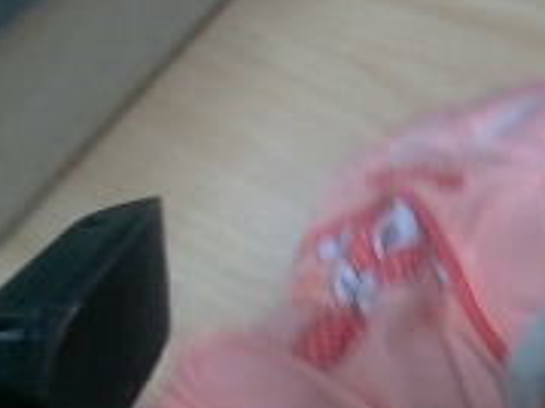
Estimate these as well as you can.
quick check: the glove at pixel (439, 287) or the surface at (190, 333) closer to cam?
glove at pixel (439, 287)
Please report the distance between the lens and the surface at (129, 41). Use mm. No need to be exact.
298
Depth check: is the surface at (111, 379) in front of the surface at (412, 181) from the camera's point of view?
Yes
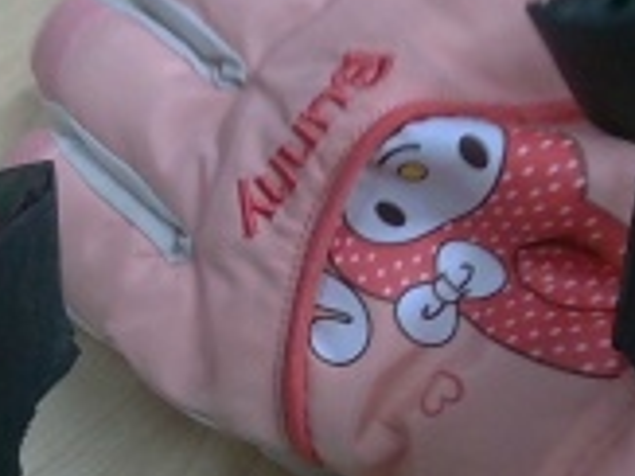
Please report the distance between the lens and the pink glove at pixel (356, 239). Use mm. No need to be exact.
112
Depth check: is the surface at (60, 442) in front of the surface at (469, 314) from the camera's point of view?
No
